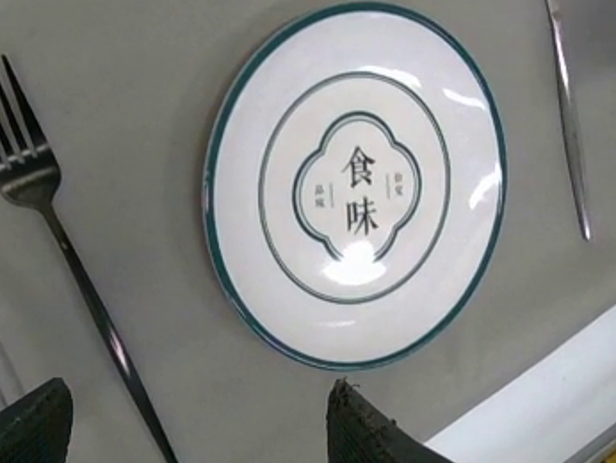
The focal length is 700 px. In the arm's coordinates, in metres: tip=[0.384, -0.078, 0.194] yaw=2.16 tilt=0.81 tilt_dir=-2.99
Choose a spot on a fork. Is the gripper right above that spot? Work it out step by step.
Fork: pixel (66, 262)
Going straight down, the gripper lands at: (48, 290)
Error right in the picture ≈ 0.008 m
Error up in the picture ≈ 0.012 m
Picture right, in the arm's axes = (cos(yaw), sin(yaw)) = (cos(2.16), sin(2.16)) = (-0.556, 0.831)
Picture up, in the arm's axes = (-sin(yaw), cos(yaw)) = (-0.831, -0.556)
Move = error right * picture right + error up * picture up = 0.008 * (-0.556, 0.831) + 0.012 * (-0.831, -0.556) = (-0.014, 0.000) m
Target = tip + move = (0.384, -0.078) + (-0.014, 0.000) = (0.370, -0.078) m
Distance to move = sqrt((-0.014)^2 + 0.000^2) = 0.014 m
Lined up (within 0.02 m)? 0.014 < 0.02, so yes
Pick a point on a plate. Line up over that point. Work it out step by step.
Plate: pixel (355, 182)
Going straight down, the gripper lands at: (48, 290)
Error right in the picture ≈ 0.157 m
Error up in the picture ≈ 0.049 m
Picture right, in the arm's axes = (cos(yaw), sin(yaw)) = (cos(2.16), sin(2.16)) = (-0.556, 0.831)
Picture up, in the arm's axes = (-sin(yaw), cos(yaw)) = (-0.831, -0.556)
Move = error right * picture right + error up * picture up = 0.157 * (-0.556, 0.831) + 0.049 * (-0.831, -0.556) = (-0.128, 0.103) m
Target = tip + move = (0.384, -0.078) + (-0.128, 0.103) = (0.256, 0.025) m
Distance to move = sqrt((-0.128)^2 + 0.103^2) = 0.164 m
Lined up already (within 0.02 m)? 0.164 >= 0.02, so no
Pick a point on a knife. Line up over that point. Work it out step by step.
Knife: pixel (561, 57)
Going straight down, the gripper lands at: (48, 290)
Error right in the picture ≈ 0.298 m
Error up in the picture ≈ 0.123 m
Picture right, in the arm's axes = (cos(yaw), sin(yaw)) = (cos(2.16), sin(2.16)) = (-0.556, 0.831)
Picture up, in the arm's axes = (-sin(yaw), cos(yaw)) = (-0.831, -0.556)
Move = error right * picture right + error up * picture up = 0.298 * (-0.556, 0.831) + 0.123 * (-0.831, -0.556) = (-0.268, 0.179) m
Target = tip + move = (0.384, -0.078) + (-0.268, 0.179) = (0.116, 0.101) m
Distance to move = sqrt((-0.268)^2 + 0.179^2) = 0.322 m
Lined up already (within 0.02 m)? 0.322 >= 0.02, so no
